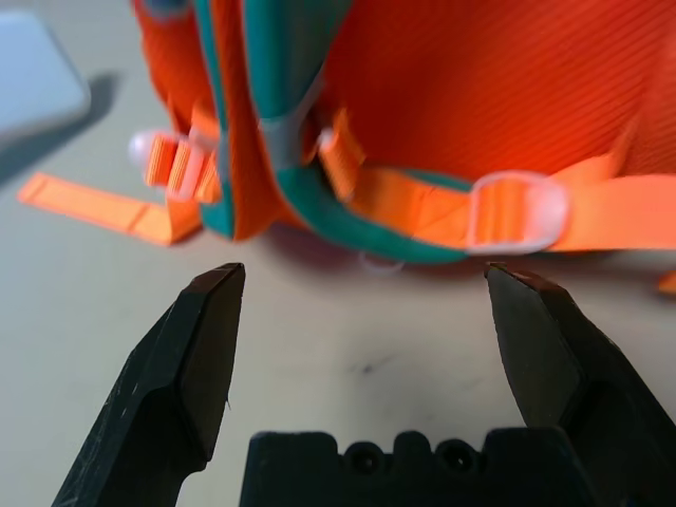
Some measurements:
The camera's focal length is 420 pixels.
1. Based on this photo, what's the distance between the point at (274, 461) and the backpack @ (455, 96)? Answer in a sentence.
The actual distance between the point at (274, 461) and the backpack @ (455, 96) is close to 151 millimetres.
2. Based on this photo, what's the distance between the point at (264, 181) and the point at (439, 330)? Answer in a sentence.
The actual distance between the point at (264, 181) and the point at (439, 330) is close to 111 millimetres.
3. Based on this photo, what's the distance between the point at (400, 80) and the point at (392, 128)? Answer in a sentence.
The actual distance between the point at (400, 80) and the point at (392, 128) is close to 20 millimetres.
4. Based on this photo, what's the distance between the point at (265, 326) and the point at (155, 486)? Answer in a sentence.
The actual distance between the point at (265, 326) and the point at (155, 486) is close to 146 millimetres.
